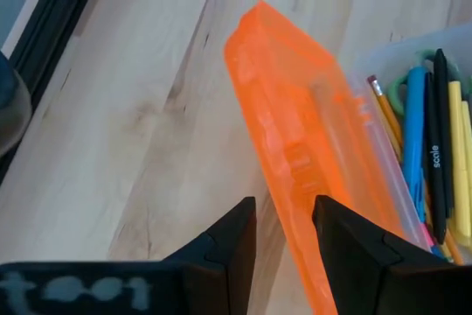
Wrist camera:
> How far away from the fingertips is the school supplies at pixel 445,150?
About 17.4 centimeters straight-line.
